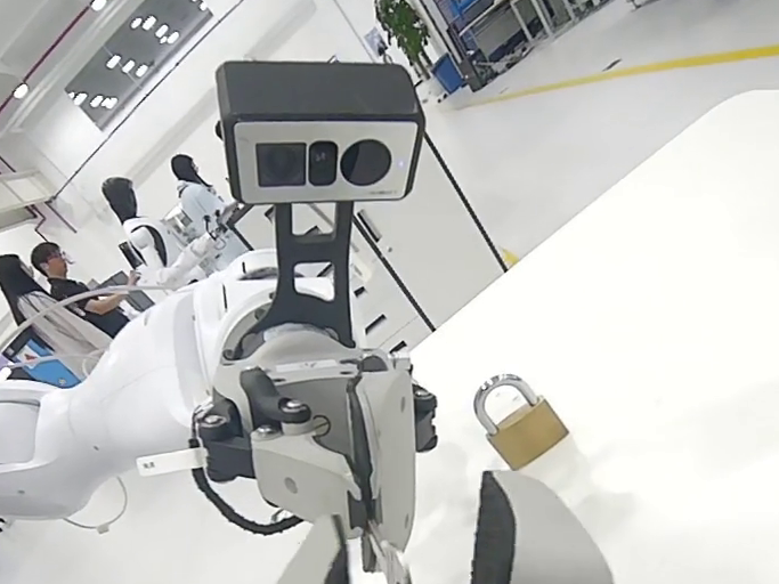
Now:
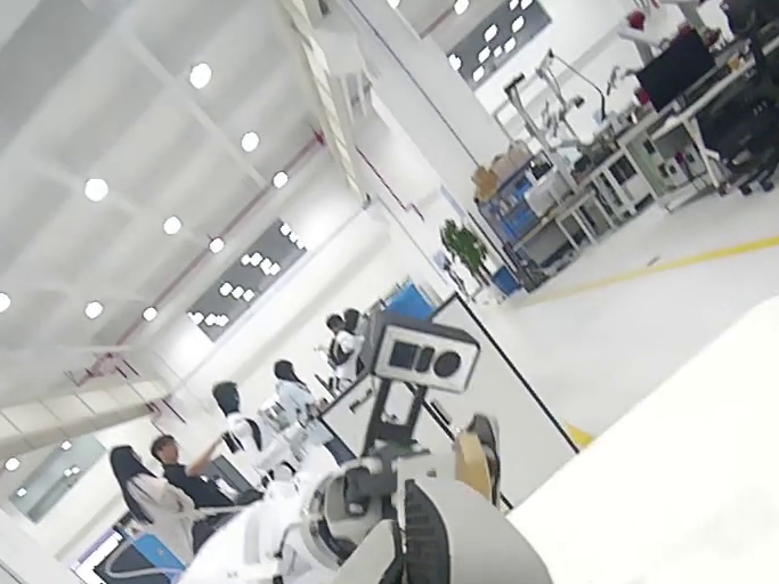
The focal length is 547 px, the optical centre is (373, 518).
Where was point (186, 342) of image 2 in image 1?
[68, 129]
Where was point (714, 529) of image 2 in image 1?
[646, 341]
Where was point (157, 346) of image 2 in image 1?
[33, 133]
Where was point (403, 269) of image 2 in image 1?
[329, 48]
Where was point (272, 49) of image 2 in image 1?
out of view
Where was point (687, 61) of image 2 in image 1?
out of view
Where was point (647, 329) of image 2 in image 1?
[596, 145]
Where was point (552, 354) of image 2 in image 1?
[493, 167]
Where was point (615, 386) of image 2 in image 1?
[556, 208]
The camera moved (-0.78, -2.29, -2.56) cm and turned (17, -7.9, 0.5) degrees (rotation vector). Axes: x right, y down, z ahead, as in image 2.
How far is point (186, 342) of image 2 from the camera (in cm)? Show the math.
Match in image 1: (68, 129)
Lens distortion: too large to triangulate
Depth ≈ 623.0 cm
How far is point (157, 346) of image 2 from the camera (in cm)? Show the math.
Match in image 1: (33, 133)
Lens distortion: too large to triangulate
Depth ≈ 622.5 cm
